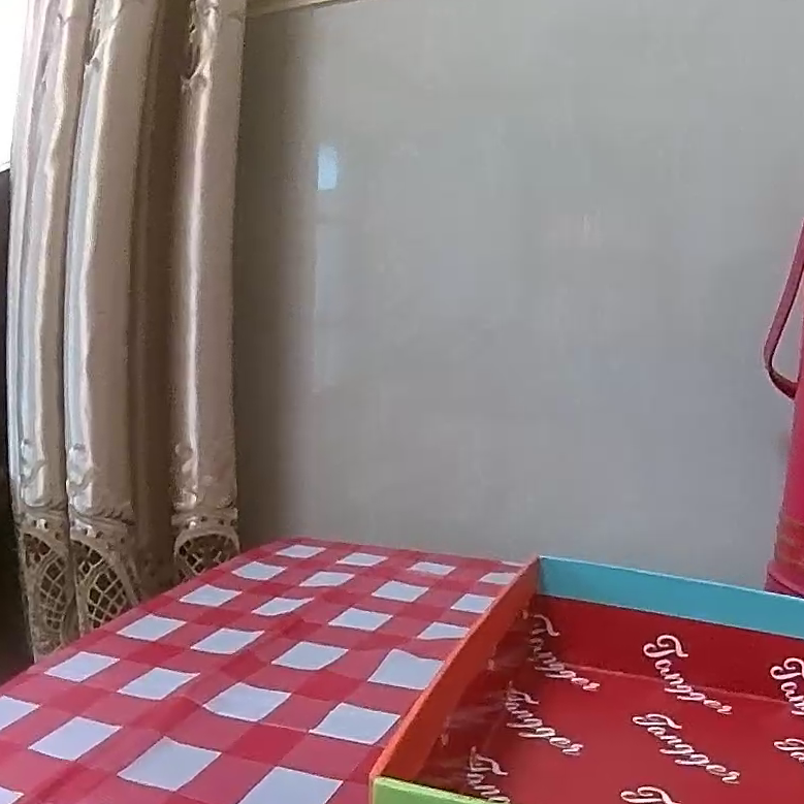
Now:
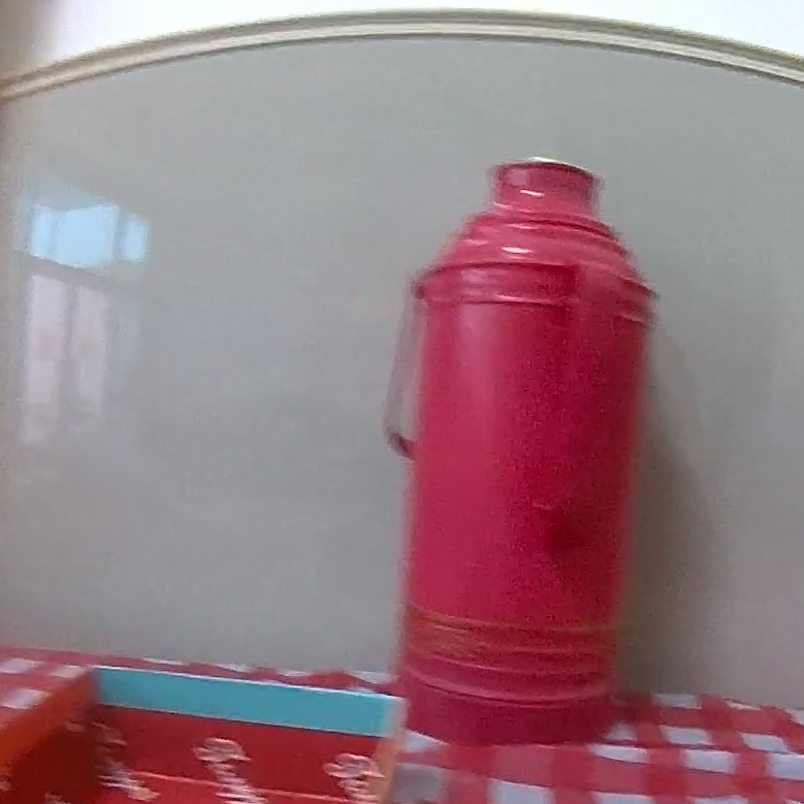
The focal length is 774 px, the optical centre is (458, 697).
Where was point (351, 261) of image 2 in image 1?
[708, 195]
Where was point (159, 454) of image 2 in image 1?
[513, 363]
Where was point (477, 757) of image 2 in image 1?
out of view
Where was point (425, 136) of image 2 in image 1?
[769, 85]
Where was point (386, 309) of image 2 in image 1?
[745, 244]
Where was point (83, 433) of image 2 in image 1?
[427, 337]
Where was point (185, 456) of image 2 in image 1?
[542, 367]
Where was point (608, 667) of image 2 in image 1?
out of view
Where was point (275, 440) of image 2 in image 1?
[636, 358]
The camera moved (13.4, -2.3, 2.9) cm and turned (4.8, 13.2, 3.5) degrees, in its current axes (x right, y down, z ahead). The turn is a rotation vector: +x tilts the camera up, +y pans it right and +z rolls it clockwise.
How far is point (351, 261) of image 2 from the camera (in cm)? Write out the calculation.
Match in image 1: (708, 195)
Lens distortion: too large to triangulate
Estimated depth ≈ 51.8 cm
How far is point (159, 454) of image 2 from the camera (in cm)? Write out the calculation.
Match in image 1: (513, 363)
Lens distortion: too large to triangulate
Estimated depth ≈ 57.1 cm
